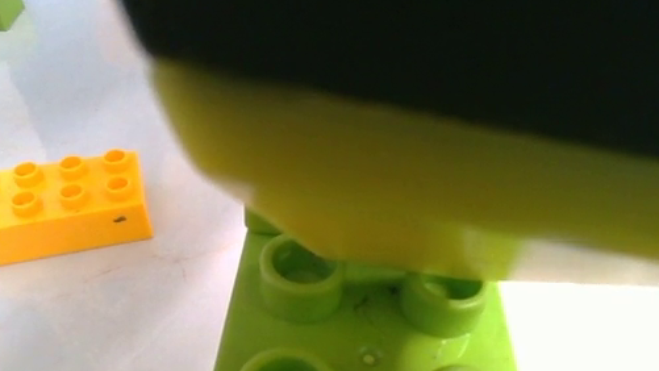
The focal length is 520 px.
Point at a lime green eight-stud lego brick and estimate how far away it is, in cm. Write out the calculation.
Location: (324, 328)
Edge pixels: (230, 299), (513, 361)
Size in pixels = sqrt((513 - 230)**2 + (361 - 299)**2) = 290 px
Physical size ~ 5.4 cm
Distance from the camera = focal length * physical size / size in pixels = 520 * 5.4 / 290 = 9.7 cm
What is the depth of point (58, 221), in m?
0.183
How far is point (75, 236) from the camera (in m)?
0.191
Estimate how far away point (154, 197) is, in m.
0.217
